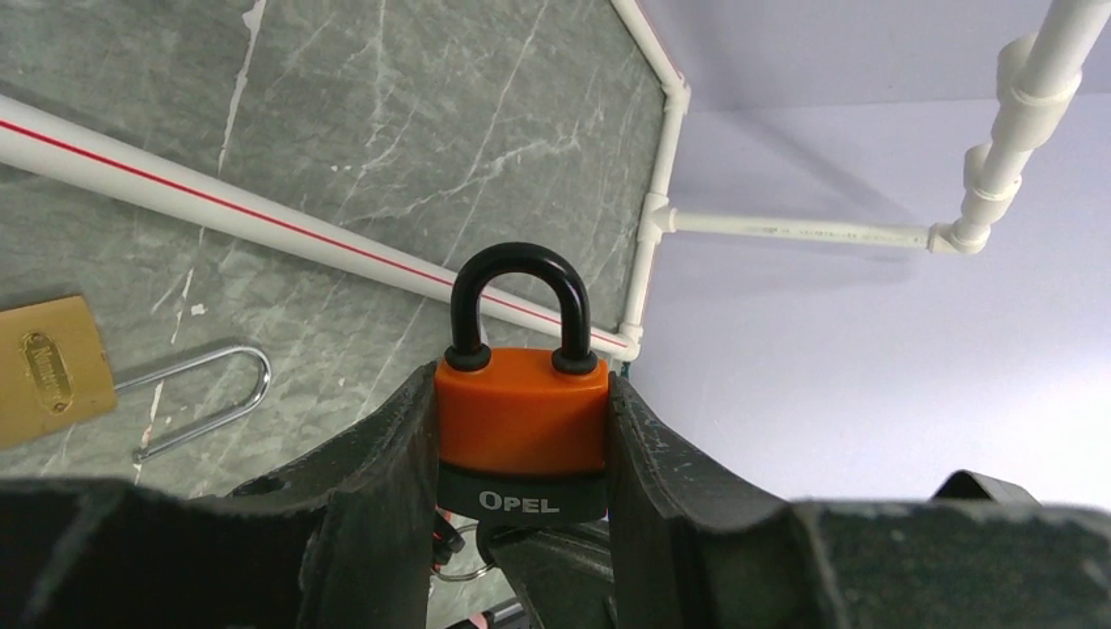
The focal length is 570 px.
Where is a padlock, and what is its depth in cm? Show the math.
Position in the image: (522, 396)
Edges: (522, 243), (522, 524)
Size in pixels = 524 - 243 = 281 px
True size ~ 6.7 cm
Distance = focal length * true size / size in pixels = 570 * 6.7 / 281 = 13.6 cm
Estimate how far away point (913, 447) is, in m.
0.67
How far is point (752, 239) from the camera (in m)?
0.81
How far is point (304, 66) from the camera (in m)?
0.34
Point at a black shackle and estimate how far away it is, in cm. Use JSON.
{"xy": [503, 258], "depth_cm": 12.1}
